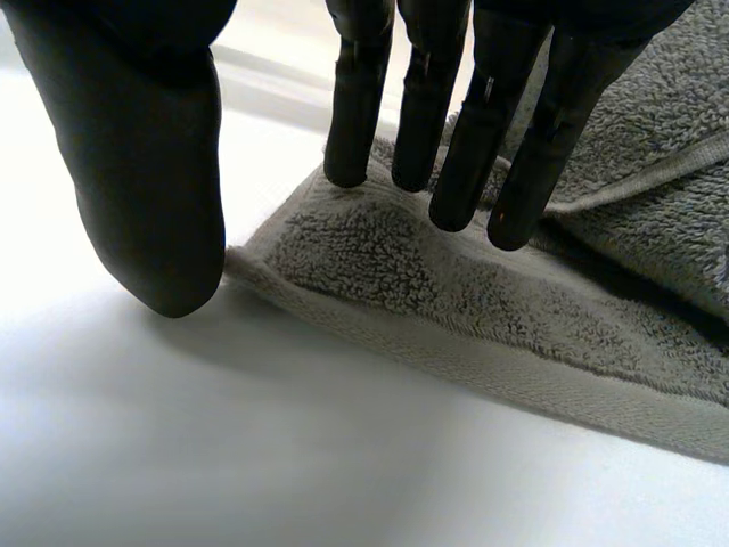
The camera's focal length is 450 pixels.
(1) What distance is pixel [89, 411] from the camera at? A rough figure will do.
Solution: 12cm.
